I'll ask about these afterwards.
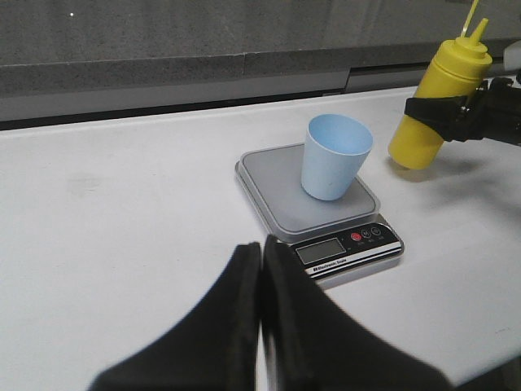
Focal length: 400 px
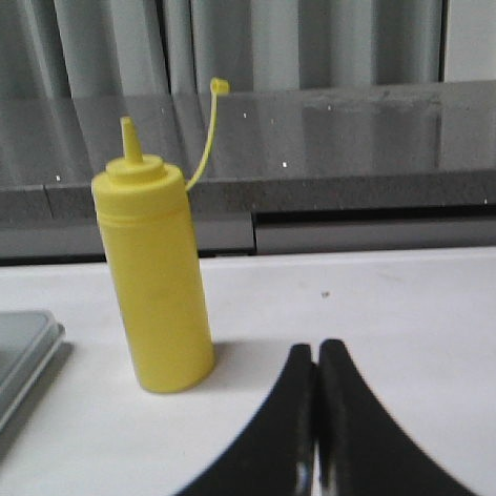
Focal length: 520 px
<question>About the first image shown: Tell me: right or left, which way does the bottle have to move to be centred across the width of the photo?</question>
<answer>left</answer>
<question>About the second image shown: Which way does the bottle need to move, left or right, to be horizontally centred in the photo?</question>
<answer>right</answer>
